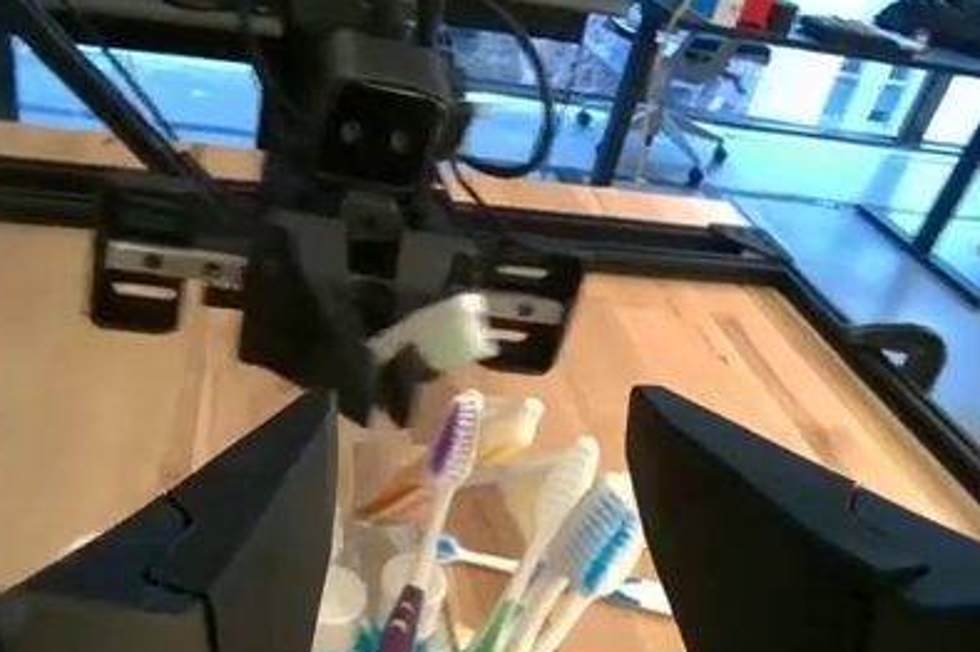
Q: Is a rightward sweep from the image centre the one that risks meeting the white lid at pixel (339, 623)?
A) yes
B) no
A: B
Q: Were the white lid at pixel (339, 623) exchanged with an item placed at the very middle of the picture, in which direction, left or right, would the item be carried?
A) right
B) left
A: B
